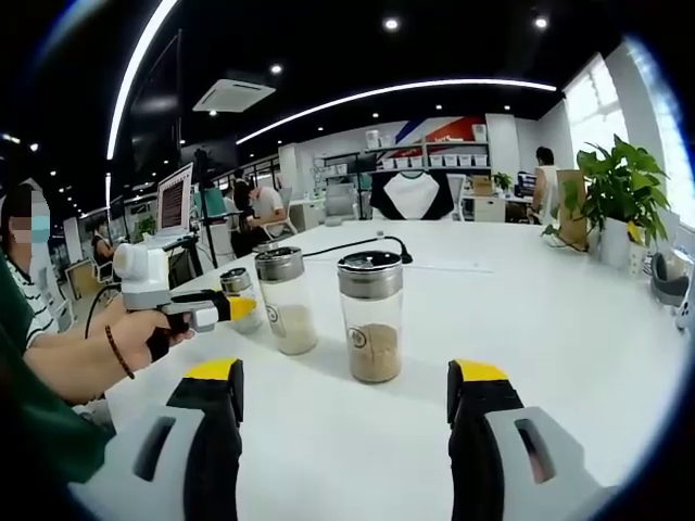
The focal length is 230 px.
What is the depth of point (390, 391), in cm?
18.8
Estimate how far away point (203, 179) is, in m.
1.564
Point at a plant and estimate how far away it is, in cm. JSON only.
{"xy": [503, 179], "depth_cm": 231.5}
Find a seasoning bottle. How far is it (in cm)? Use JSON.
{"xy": [370, 276], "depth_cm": 16.6}
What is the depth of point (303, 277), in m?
0.242
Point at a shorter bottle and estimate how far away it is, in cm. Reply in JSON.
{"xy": [235, 281], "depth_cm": 28.1}
